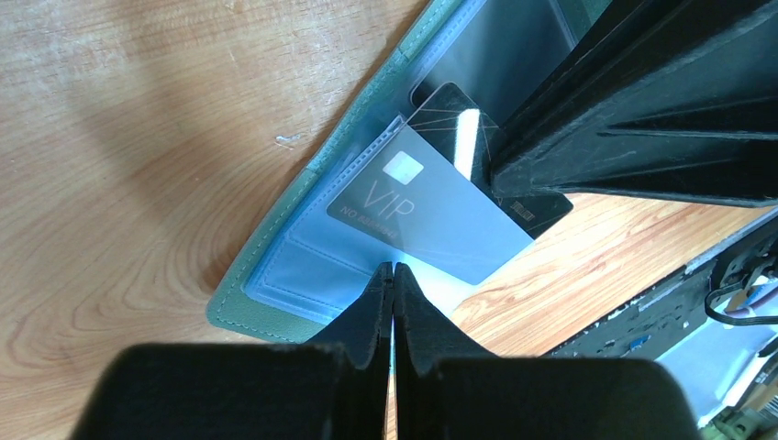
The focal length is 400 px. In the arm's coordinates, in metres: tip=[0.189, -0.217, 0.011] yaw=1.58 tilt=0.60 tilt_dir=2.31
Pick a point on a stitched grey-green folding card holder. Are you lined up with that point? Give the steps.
Stitched grey-green folding card holder: at (265, 321)
Going straight down, the gripper lands at: (383, 259)
Error right in the image ~ -0.047 m
Error up in the image ~ -0.010 m
Image right, in the arm's axes = (cos(yaw), sin(yaw)) = (cos(1.58), sin(1.58)) = (-0.009, 1.000)
Image up, in the arm's axes = (-sin(yaw), cos(yaw)) = (-1.000, -0.009)
Move = error right * image right + error up * image up = -0.047 * (-0.009, 1.000) + (-0.010) * (-1.000, -0.009) = (0.010, -0.047) m
New position = tip + move = (0.189, -0.217) + (0.010, -0.047) = (0.199, -0.264) m
Distance to move = sqrt(0.010**2 + (-0.047)**2) = 0.048 m
Lined up (within 0.02 m)? 0.048 >= 0.02, so no
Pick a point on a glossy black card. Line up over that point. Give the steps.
Glossy black card: at (448, 103)
Going straight down, the gripper lands at: (383, 259)
Error right in the image ~ 0.015 m
Error up in the image ~ 0.062 m
Image right, in the arm's axes = (cos(yaw), sin(yaw)) = (cos(1.58), sin(1.58)) = (-0.009, 1.000)
Image up, in the arm's axes = (-sin(yaw), cos(yaw)) = (-1.000, -0.009)
Move = error right * image right + error up * image up = 0.015 * (-0.009, 1.000) + 0.062 * (-1.000, -0.009) = (-0.062, 0.014) m
New position = tip + move = (0.189, -0.217) + (-0.062, 0.014) = (0.127, -0.203) m
Distance to move = sqrt((-0.062)**2 + 0.014**2) = 0.064 m
Already lined up (within 0.02 m)? 0.064 >= 0.02, so no
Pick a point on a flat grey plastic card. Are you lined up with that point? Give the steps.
Flat grey plastic card: at (432, 220)
Going straight down, the gripper lands at: (383, 259)
Error right in the image ~ 0.012 m
Error up in the image ~ 0.022 m
Image right, in the arm's axes = (cos(yaw), sin(yaw)) = (cos(1.58), sin(1.58)) = (-0.009, 1.000)
Image up, in the arm's axes = (-sin(yaw), cos(yaw)) = (-1.000, -0.009)
Move = error right * image right + error up * image up = 0.012 * (-0.009, 1.000) + 0.022 * (-1.000, -0.009) = (-0.022, 0.012) m
New position = tip + move = (0.189, -0.217) + (-0.022, 0.012) = (0.167, -0.205) m
Distance to move = sqrt((-0.022)**2 + 0.012**2) = 0.025 m
Lined up (within 0.02 m)? 0.025 >= 0.02, so no
